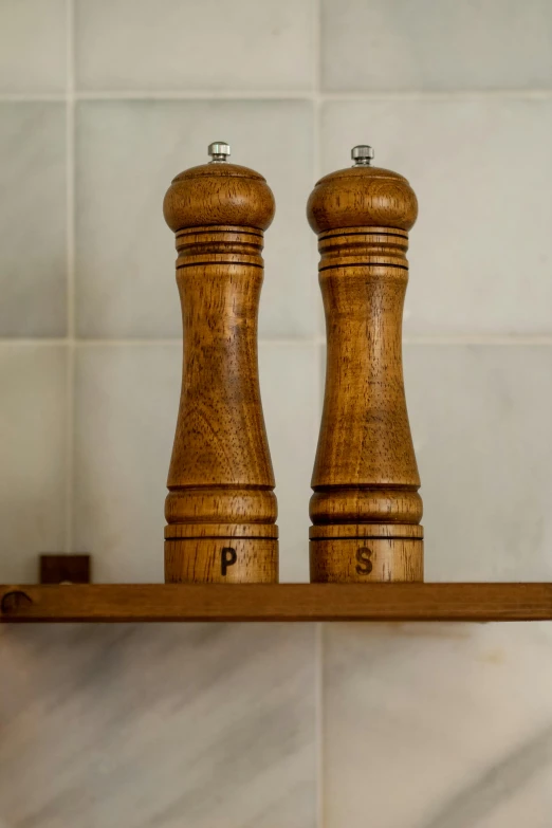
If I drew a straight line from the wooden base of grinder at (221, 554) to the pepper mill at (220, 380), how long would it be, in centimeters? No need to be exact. 9
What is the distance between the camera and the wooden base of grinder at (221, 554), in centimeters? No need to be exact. 84
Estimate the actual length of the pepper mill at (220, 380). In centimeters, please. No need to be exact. 22
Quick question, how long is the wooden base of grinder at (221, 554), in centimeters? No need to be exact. 5
